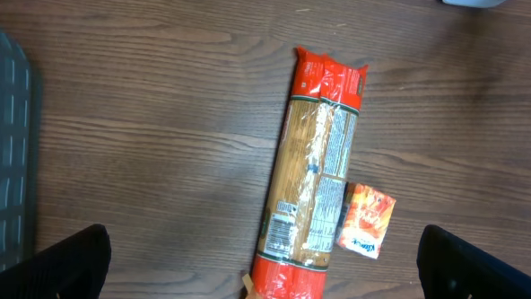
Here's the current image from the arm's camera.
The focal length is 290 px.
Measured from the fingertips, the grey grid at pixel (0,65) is 28.1 cm away.
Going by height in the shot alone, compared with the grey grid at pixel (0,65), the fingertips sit lower.
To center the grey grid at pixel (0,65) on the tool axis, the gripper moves 21.9 cm to the left and 2.1 cm up.
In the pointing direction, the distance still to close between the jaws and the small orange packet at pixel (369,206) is 19.5 cm.
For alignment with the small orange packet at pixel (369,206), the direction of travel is right.
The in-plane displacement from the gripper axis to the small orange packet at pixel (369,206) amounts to 12.5 cm to the right and 14.4 cm down.
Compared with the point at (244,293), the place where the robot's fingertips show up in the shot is higher.
